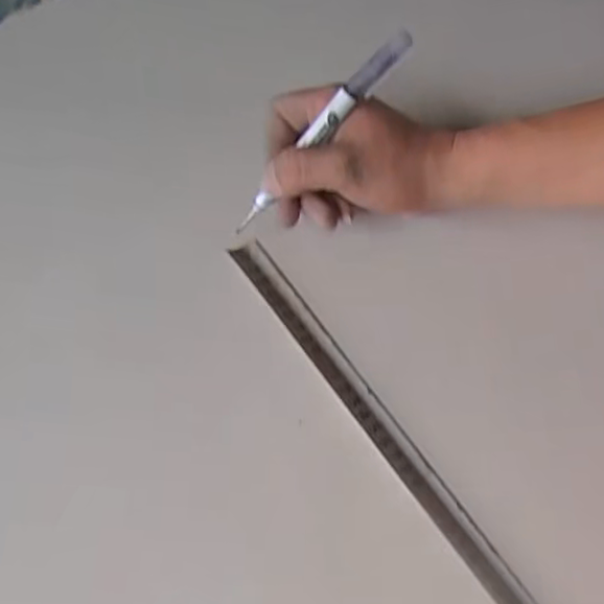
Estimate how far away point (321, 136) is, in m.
0.412
